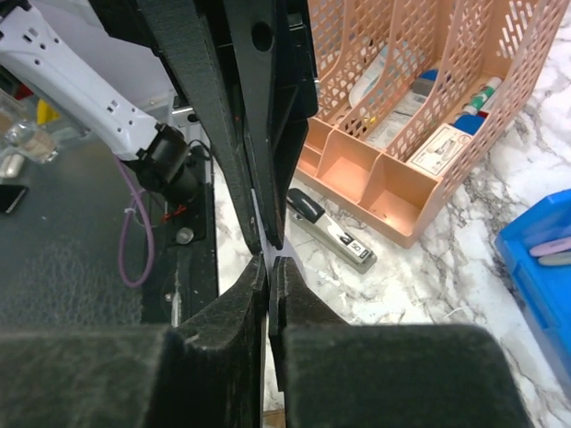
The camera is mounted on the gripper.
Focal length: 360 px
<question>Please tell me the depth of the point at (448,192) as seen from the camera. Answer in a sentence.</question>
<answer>The camera is separated from the point at (448,192) by 487 millimeters.</answer>
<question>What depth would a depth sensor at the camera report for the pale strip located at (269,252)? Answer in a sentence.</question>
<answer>The camera depth at the pale strip located at (269,252) is 144 millimeters.</answer>
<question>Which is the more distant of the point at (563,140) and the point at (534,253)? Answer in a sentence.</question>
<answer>Out of the point at (563,140) and the point at (534,253), the one further from the camera is the point at (563,140).</answer>
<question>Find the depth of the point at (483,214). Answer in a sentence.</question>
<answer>Looking through the camera, the point at (483,214) is about 476 millimeters away.</answer>
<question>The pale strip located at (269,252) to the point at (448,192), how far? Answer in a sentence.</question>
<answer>Taking depth into account, the pale strip located at (269,252) and the point at (448,192) are 414 millimeters apart.</answer>
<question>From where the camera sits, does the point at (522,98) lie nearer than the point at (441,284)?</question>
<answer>No</answer>
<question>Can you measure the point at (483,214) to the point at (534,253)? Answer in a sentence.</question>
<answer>Measured in 3D, the distance from the point at (483,214) to the point at (534,253) is 77 millimeters.</answer>
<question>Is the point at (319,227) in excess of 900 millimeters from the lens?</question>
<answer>No</answer>
